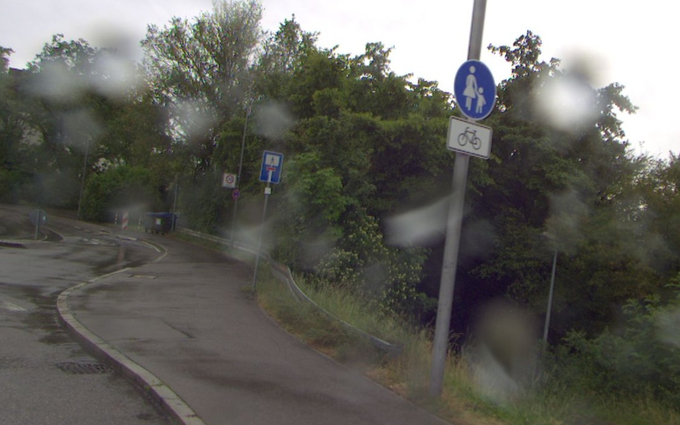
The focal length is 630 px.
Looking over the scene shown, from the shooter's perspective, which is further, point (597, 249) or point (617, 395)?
point (597, 249)

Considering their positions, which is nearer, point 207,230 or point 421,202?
point 421,202

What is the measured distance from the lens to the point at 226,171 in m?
33.4

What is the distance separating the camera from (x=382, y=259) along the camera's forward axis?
15.1 m

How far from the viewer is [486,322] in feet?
67.4

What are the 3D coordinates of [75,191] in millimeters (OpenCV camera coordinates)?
(-22496, -1633, 56612)

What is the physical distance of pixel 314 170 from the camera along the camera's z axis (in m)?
14.7

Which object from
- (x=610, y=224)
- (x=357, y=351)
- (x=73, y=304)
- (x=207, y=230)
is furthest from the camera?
(x=207, y=230)

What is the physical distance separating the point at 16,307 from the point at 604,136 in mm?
16075

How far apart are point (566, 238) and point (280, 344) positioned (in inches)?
384

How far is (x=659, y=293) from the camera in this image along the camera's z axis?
14868 mm

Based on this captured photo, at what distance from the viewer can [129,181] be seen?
1932 inches

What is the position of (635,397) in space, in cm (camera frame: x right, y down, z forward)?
(576, 345, 1162)

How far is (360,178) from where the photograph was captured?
564 inches

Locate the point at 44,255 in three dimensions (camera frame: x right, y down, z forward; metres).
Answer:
(-8.88, 1.29, 19.94)

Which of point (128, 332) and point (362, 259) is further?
point (362, 259)

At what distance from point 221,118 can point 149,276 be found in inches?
1034

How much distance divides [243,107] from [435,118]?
21662 mm

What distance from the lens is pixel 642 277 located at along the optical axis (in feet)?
45.8

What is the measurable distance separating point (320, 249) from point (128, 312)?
589 cm

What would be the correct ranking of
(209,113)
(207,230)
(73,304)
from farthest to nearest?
(209,113)
(207,230)
(73,304)

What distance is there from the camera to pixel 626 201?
16.4 m

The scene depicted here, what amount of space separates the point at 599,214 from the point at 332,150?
8244 millimetres
